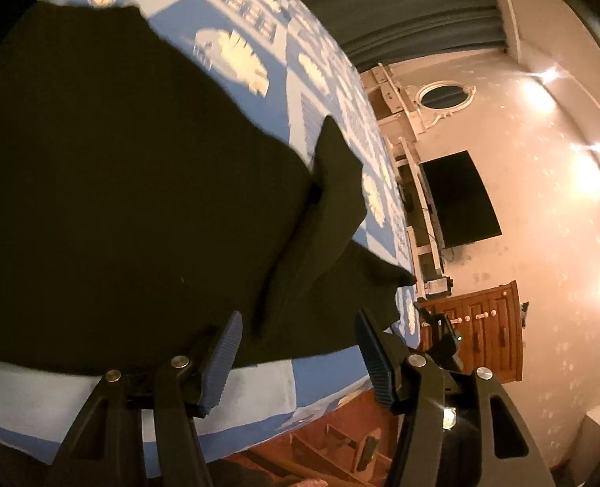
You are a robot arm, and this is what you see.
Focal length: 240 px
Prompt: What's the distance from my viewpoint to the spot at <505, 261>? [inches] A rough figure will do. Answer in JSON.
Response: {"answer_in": 56}

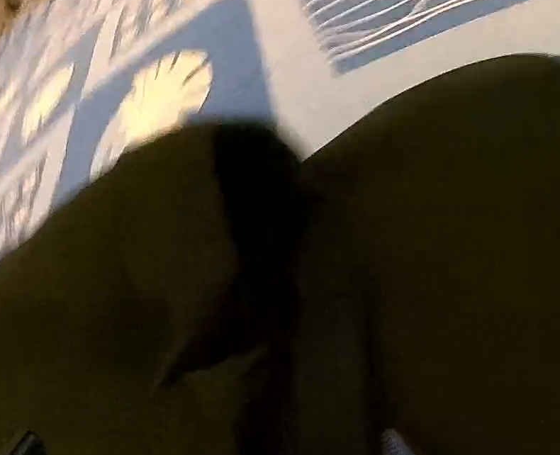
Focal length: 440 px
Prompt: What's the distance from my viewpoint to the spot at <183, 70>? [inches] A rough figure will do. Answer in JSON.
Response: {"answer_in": 13}

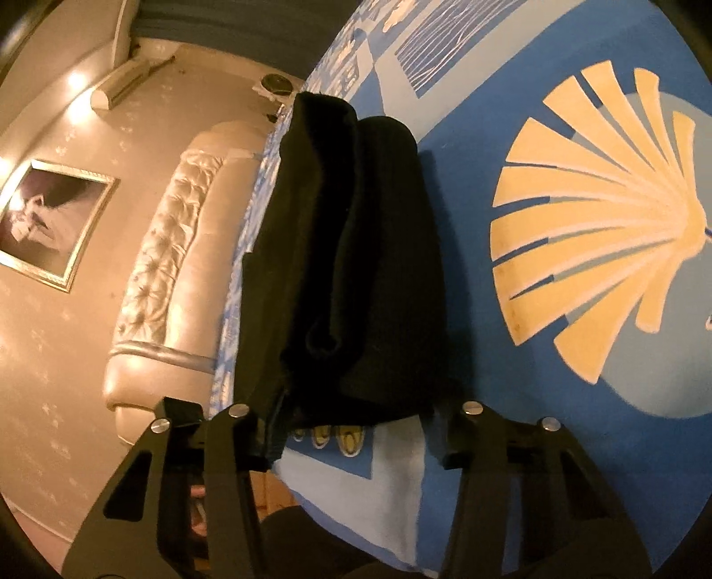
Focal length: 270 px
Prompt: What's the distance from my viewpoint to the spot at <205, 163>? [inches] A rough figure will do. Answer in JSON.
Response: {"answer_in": 55}

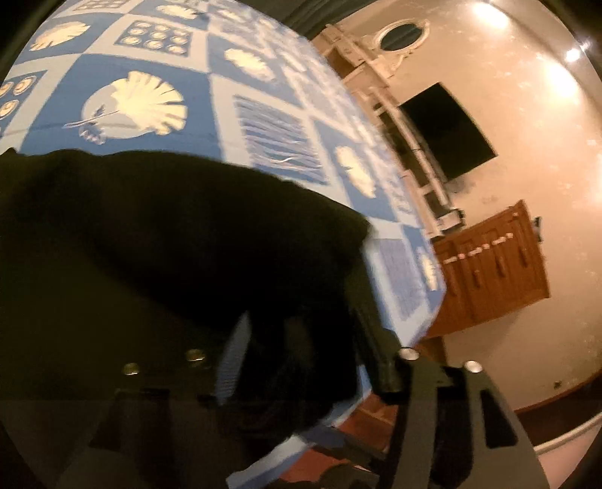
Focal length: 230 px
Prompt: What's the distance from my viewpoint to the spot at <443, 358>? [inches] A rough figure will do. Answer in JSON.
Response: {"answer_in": 63}

